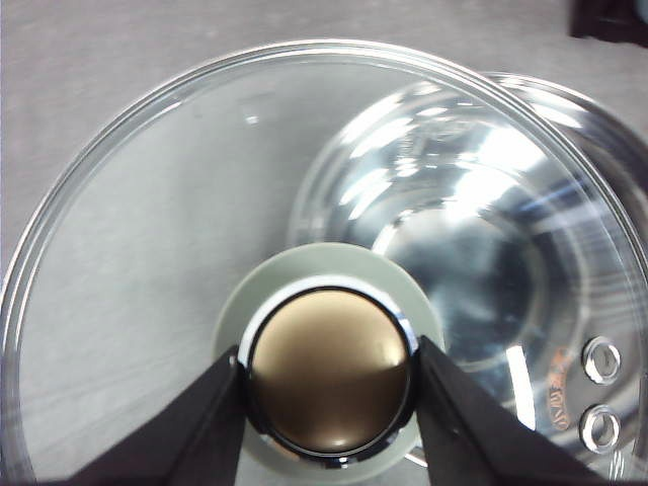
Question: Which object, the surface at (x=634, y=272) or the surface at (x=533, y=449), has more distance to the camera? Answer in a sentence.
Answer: Between the surface at (x=634, y=272) and the surface at (x=533, y=449), the greater distance from the camera belongs to the surface at (x=634, y=272).

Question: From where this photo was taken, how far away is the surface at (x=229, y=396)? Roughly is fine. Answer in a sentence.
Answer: The camera sees the surface at (x=229, y=396) at a depth of 96 millimeters.

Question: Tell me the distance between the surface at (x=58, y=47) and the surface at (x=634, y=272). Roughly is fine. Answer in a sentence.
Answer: The Euclidean distance from the surface at (x=58, y=47) to the surface at (x=634, y=272) measures 545 millimeters.

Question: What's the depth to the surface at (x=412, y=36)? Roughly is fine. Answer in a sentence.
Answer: The distance between the lens and the surface at (x=412, y=36) is 466 millimeters.

